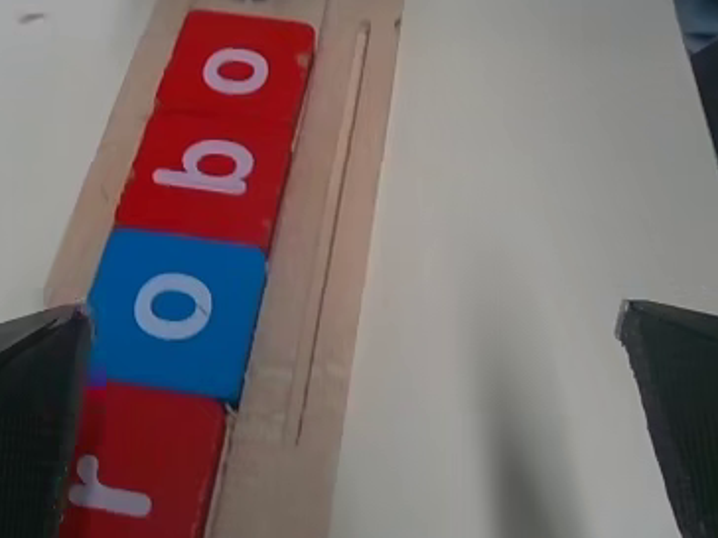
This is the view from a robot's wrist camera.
depth from camera for the point at (509, 410)
Tell me briefly. Answer: 5.7 inches from the camera.
Please determine whether the point at (385, 276) is closer to the camera than the point at (131, 434). Answer: no
Tell me whether the point at (474, 473) is closer to the camera than the point at (655, 127). Answer: yes
